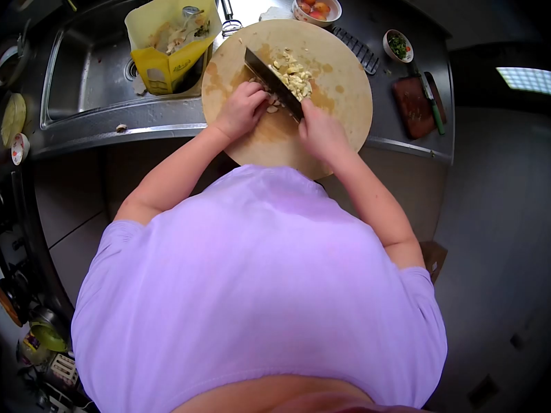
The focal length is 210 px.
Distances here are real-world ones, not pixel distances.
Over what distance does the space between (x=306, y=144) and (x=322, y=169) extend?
5.15 inches

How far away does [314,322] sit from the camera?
0.152 meters

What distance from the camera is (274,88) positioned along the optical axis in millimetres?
395

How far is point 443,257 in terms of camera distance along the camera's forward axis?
151.4cm

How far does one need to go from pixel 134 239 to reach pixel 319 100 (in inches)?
17.06

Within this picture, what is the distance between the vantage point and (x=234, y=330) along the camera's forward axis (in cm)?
13.5

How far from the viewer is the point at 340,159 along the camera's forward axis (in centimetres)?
31.7

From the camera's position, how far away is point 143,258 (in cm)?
16.1

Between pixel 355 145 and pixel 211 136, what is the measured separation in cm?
32.7

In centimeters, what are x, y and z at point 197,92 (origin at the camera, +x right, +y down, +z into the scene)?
(-18.5, -27.6, 43.3)

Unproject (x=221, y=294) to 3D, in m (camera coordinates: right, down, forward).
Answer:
(-0.041, 0.068, 0.152)

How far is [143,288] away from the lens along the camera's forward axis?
0.139m

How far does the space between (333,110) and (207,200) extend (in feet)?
1.200

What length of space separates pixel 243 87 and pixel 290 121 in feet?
0.416

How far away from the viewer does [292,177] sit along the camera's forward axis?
38.7 cm

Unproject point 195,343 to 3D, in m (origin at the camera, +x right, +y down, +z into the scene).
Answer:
(-0.055, 0.097, 0.119)

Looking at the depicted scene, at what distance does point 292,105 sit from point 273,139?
3.43 inches

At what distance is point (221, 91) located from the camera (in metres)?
0.384
